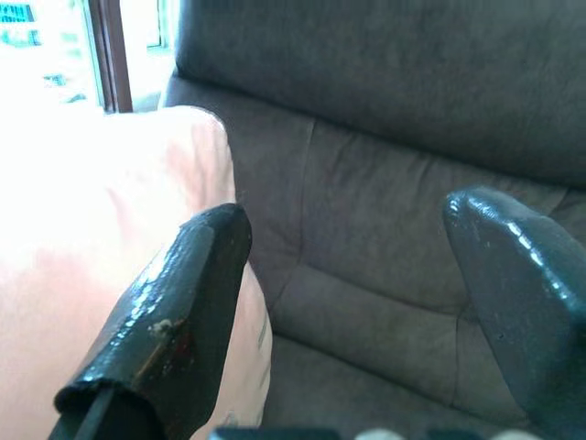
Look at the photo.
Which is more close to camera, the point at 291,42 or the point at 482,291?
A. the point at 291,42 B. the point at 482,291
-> B
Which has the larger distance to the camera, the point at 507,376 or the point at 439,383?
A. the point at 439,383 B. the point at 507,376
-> A
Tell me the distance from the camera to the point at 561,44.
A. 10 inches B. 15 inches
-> B
